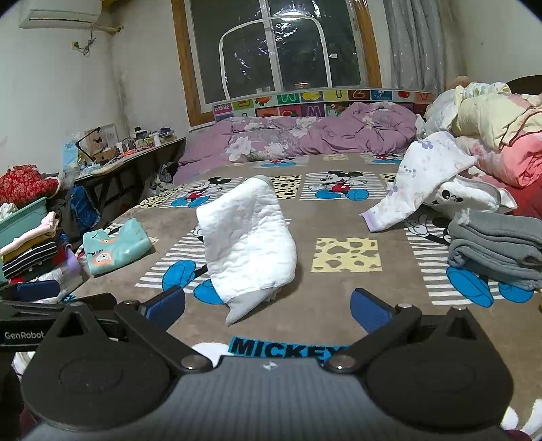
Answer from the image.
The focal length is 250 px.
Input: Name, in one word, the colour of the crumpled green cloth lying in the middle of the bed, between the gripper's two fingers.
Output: White
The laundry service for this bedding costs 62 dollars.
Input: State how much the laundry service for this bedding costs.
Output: The laundry service costs 62 dollars.
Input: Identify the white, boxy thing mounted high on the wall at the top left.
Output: It is an air conditioner.
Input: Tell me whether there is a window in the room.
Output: Yes, there is a window on the far wall.
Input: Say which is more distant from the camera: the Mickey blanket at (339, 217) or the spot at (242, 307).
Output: The Mickey blanket.
